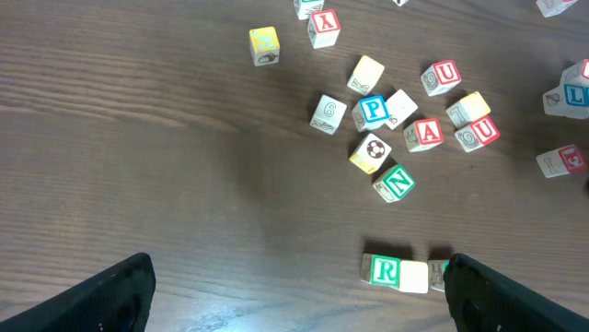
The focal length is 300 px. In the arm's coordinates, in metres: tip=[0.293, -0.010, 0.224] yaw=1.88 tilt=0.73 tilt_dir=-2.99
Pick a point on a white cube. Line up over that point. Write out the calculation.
White cube: pixel (329, 111)
Spot straight below the gripper: (265, 254)
Gap right in the picture ≈ 0.066 m
Gap up in the picture ≈ 0.153 m
Picture right, in the arm's axes = (cos(yaw), sin(yaw)) = (cos(1.88), sin(1.88)) = (-0.304, 0.953)
Picture up, in the arm's axes = (-sin(yaw), cos(yaw)) = (-0.953, -0.304)
Move = gap right × picture right + gap up × picture up = 0.066 × (-0.304, 0.953) + 0.153 × (-0.953, -0.304) = (-0.166, 0.016) m
Goal = tip + move = (0.293, -0.010) + (-0.166, 0.016) = (0.127, 0.006) m
Length of the move = √((-0.166)² + 0.016²) = 0.167 m
Lined up already (within 0.02 m)? 0.167 ≥ 0.02, so no
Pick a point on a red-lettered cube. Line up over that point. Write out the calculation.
Red-lettered cube: pixel (424, 136)
Spot straight below the gripper: (265, 254)
Gap right in the picture ≈ 0.175 m
Gap up in the picture ≈ 0.129 m
Picture right, in the arm's axes = (cos(yaw), sin(yaw)) = (cos(1.88), sin(1.88)) = (-0.304, 0.953)
Picture up, in the arm's axes = (-sin(yaw), cos(yaw)) = (-0.953, -0.304)
Move = gap right × picture right + gap up × picture up = 0.175 × (-0.304, 0.953) + 0.129 × (-0.953, -0.304) = (-0.176, 0.128) m
Goal = tip + move = (0.293, -0.010) + (-0.176, 0.128) = (0.117, 0.118) m
Length of the move = √((-0.176)² + 0.128²) = 0.218 m
Lined up already (within 0.02 m)? 0.218 ≥ 0.02, so no
